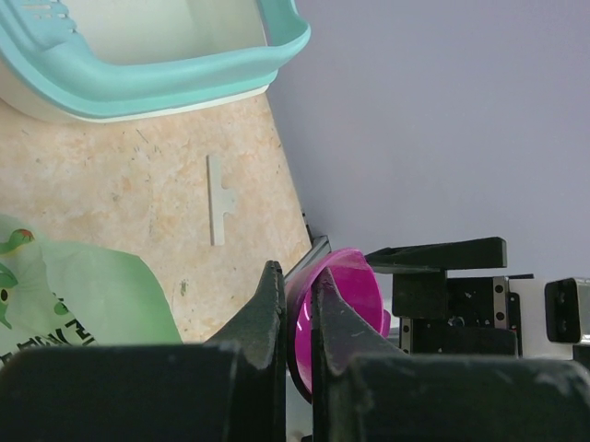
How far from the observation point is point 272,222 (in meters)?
0.804

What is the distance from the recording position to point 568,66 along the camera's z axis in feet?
2.200

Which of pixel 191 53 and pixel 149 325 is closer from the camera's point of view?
pixel 149 325

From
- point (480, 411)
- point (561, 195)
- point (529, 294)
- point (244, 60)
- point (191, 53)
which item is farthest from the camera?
point (561, 195)

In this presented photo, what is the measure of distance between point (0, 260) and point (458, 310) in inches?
14.13

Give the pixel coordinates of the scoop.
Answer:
[348,295]

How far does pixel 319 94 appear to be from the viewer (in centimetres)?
87.3

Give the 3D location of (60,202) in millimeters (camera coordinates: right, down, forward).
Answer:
(-257, -21, 437)

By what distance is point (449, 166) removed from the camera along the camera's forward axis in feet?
2.670

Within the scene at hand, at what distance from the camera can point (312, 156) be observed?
93.3cm

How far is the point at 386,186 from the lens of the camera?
0.886 meters

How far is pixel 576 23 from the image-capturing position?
2.120ft

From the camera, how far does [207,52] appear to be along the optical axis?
2.273 feet

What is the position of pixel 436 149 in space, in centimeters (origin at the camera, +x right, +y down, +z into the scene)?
(29.1, -14.7, 81.3)

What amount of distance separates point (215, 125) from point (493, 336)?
0.552 metres

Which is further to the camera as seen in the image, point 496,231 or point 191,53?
point 496,231

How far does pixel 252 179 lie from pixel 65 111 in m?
0.425

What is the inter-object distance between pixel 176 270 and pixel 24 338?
0.294 metres
